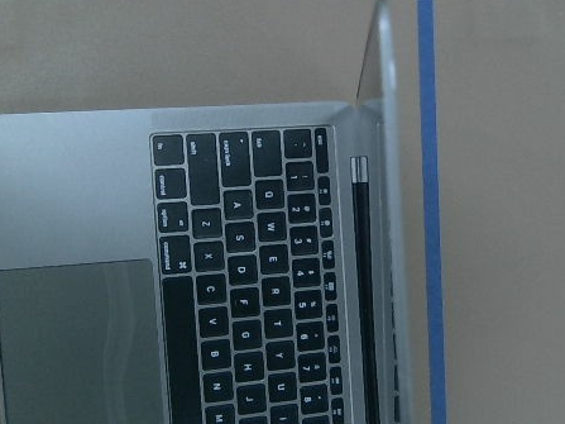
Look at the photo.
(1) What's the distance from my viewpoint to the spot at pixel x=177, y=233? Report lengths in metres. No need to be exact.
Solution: I'd estimate 0.35 m.
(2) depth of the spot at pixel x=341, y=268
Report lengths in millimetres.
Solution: I'd say 356 mm.
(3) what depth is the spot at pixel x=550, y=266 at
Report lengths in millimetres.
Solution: It's about 376 mm away.
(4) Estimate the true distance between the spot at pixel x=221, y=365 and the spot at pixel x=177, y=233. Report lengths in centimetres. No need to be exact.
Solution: About 8 cm apart.
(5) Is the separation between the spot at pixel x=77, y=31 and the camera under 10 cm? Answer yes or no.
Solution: No
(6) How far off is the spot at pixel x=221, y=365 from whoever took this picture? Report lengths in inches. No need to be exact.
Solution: The spot at pixel x=221, y=365 sits about 14 in away.
